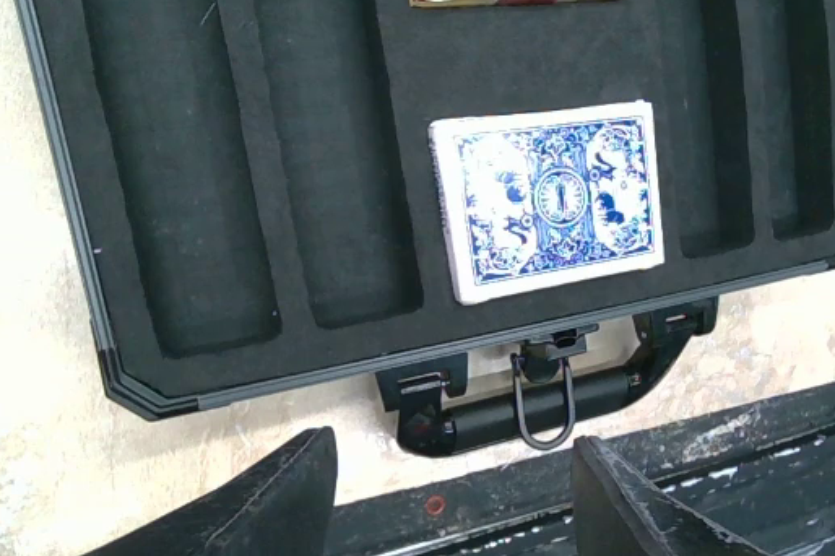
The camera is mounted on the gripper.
How far left or right should I steer the arm to line up with the blue card deck located at (543,174)? (Unit: centimetres) Answer: Right by 2.8 cm.
distance camera the blue card deck located at (543,174)
(Unit: centimetres) Answer: Around 26.5 cm.
